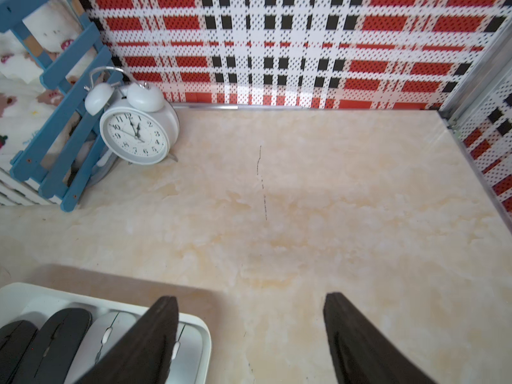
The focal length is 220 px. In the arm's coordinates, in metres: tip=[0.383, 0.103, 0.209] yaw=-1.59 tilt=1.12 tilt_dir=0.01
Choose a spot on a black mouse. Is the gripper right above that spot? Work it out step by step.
Black mouse: at (55, 344)
Going straight down, the gripper lands at: (255, 345)
Offset right in the image ≈ -0.219 m
Offset up in the image ≈ -0.003 m
Image right, in the arm's axes = (cos(yaw), sin(yaw)) = (cos(-1.59), sin(-1.59)) = (-0.019, -1.000)
Image up, in the arm's axes = (-sin(yaw), cos(yaw)) = (1.000, -0.019)
Move = offset right · image right + offset up · image up = -0.219 · (-0.019, -1.000) + (-0.003) · (1.000, -0.019) = (0.001, 0.219) m
New position = tip + move = (0.383, 0.103) + (0.001, 0.219) = (0.384, 0.322) m
Distance to move = √(0.001² + 0.219²) = 0.219 m
Lined up (within 0.02 m)? 0.219 ≥ 0.02, so no
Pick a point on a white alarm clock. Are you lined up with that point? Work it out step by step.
White alarm clock: at (138, 123)
Going straight down, the gripper lands at: (255, 345)
Offset right in the image ≈ -0.178 m
Offset up in the image ≈ 0.259 m
Image right, in the arm's axes = (cos(yaw), sin(yaw)) = (cos(-1.59), sin(-1.59)) = (-0.019, -1.000)
Image up, in the arm's axes = (-sin(yaw), cos(yaw)) = (1.000, -0.019)
Move = offset right · image right + offset up · image up = -0.178 · (-0.019, -1.000) + 0.259 · (1.000, -0.019) = (0.262, 0.173) m
New position = tip + move = (0.383, 0.103) + (0.262, 0.173) = (0.645, 0.276) m
Distance to move = √(0.262² + 0.173²) = 0.314 m
Lined up (within 0.02 m)? 0.314 ≥ 0.02, so no
